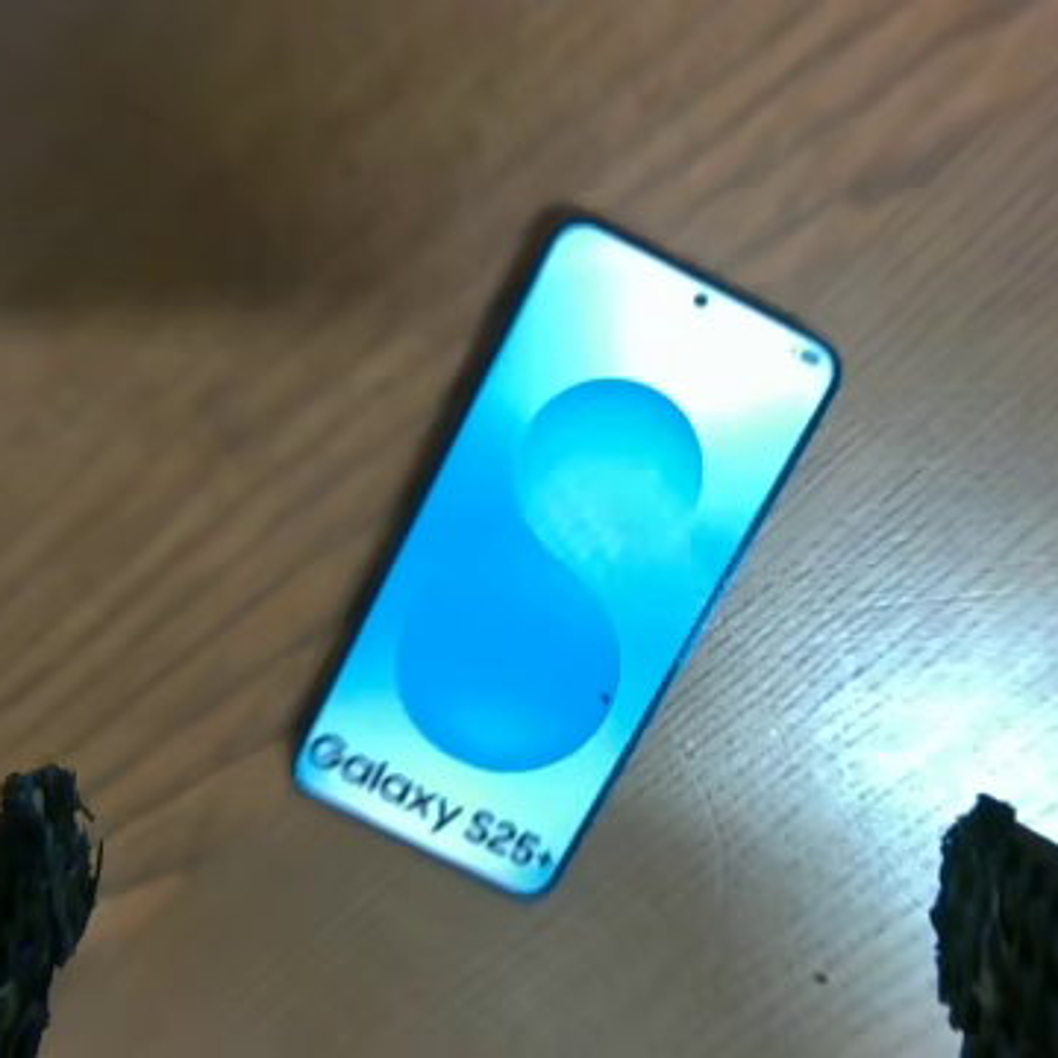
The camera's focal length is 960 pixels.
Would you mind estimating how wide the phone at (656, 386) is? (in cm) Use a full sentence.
A gripper closing on the phone at (656, 386) needs an opening of about 7.3 cm.
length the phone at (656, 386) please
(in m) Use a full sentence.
Tip to tip, the phone at (656, 386) measures about 0.152 m.
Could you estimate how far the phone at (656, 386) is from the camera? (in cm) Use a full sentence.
The camera sees the phone at (656, 386) at a depth of 21.7 cm.
